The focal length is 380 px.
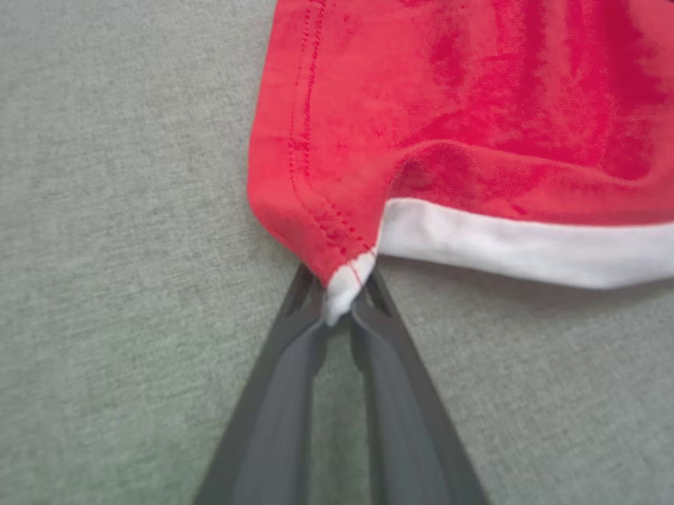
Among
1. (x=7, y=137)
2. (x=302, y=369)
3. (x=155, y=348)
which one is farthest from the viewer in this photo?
(x=7, y=137)

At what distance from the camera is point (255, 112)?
0.13m

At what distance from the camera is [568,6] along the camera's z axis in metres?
0.13

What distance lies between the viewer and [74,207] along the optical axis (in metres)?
0.11

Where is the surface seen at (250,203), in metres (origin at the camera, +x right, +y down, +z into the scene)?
(-0.024, -0.014, 0.105)

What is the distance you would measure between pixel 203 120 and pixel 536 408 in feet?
0.43

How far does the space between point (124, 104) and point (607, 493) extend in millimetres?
180

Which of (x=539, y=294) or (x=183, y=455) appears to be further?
(x=539, y=294)

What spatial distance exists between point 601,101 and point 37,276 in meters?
0.18

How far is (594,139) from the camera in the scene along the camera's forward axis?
11.8cm

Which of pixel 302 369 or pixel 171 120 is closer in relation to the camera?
pixel 302 369

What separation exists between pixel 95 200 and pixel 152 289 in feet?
0.12

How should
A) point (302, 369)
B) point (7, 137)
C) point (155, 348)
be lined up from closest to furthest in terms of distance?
point (302, 369) → point (155, 348) → point (7, 137)

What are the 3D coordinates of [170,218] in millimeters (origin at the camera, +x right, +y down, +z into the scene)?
(-48, -10, 109)

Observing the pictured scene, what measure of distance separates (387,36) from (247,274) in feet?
0.36

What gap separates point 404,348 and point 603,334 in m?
0.07

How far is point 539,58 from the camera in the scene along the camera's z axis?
13.0cm

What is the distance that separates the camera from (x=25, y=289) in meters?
0.10

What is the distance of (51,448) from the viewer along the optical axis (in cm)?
8.4

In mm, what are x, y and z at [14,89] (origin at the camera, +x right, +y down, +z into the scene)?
(-116, -59, 130)

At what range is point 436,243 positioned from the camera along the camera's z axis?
10.1cm

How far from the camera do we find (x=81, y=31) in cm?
14.8
